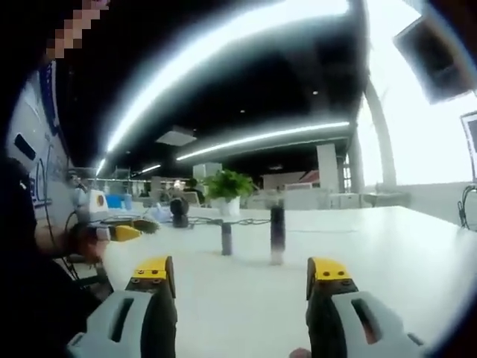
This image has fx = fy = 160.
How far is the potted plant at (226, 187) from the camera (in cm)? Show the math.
True span ≈ 27.0 cm
Endpoints: (216, 205), (236, 172)
Apparent span = √((236 - 216)² + (205 - 172)²) = 39 px
Distance = focal length × true span / apparent span = 160 × 27.0 / 39 = 110.8 cm
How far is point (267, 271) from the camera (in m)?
0.271
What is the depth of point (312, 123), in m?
3.624
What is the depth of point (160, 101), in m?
2.417
